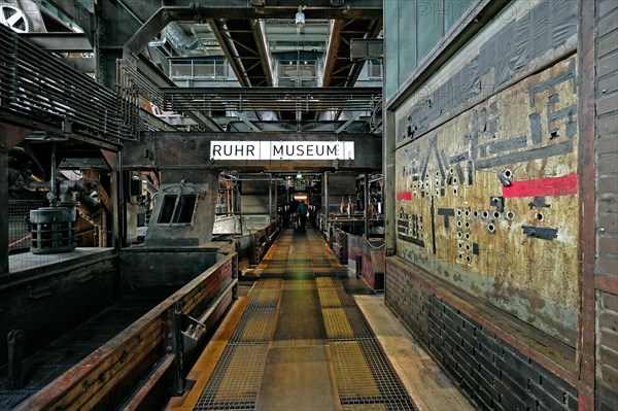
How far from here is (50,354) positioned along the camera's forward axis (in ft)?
14.4

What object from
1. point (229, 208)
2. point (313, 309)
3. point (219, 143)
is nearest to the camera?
point (313, 309)

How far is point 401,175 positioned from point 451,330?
250 centimetres

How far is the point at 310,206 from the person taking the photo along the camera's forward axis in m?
29.2

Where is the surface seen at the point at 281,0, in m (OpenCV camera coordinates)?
(-0.59, -4.47, 6.22)

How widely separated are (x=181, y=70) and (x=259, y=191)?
8.35 meters

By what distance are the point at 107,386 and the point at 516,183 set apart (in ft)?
10.6

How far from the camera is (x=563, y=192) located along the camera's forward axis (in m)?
1.82

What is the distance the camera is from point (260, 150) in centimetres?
601

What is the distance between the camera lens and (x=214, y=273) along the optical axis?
427 centimetres

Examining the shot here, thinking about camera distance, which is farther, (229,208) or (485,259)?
(229,208)

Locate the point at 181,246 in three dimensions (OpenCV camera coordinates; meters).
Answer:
(-2.77, 0.90, 6.22)

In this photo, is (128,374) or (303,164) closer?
(128,374)

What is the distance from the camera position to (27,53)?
156 inches

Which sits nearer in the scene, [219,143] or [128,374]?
[128,374]

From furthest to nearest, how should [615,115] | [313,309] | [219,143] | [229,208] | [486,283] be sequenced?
1. [229,208]
2. [219,143]
3. [313,309]
4. [486,283]
5. [615,115]

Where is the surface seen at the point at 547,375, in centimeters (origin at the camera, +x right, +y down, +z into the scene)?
(148, 106, 177)

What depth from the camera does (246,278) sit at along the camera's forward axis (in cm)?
682

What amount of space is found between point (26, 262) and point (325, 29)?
16.8m

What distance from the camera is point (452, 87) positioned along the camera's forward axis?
315 cm

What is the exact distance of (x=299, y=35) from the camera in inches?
649

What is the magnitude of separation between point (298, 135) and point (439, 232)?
12.1 ft

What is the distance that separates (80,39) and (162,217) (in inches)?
178
